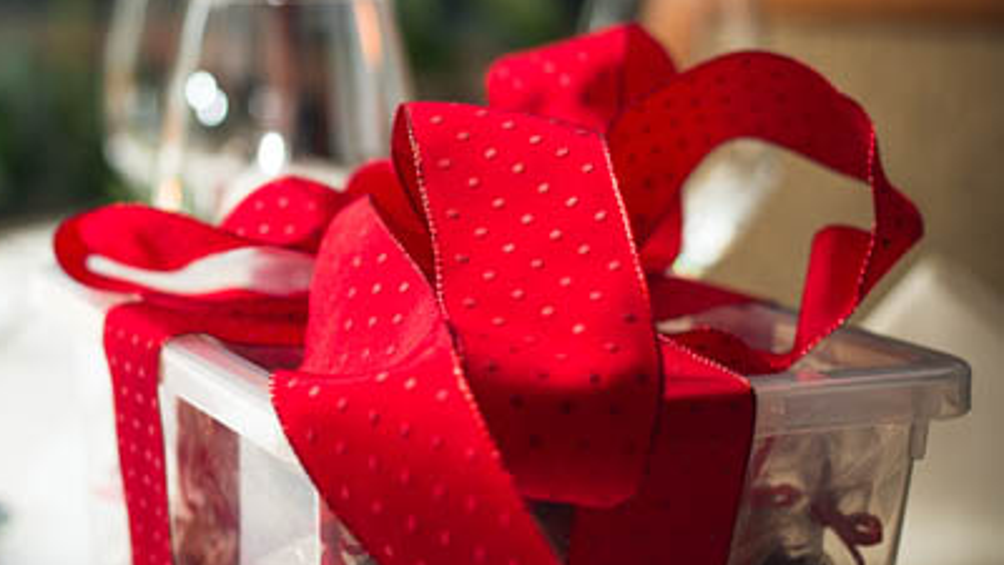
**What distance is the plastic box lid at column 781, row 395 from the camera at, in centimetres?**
55.1

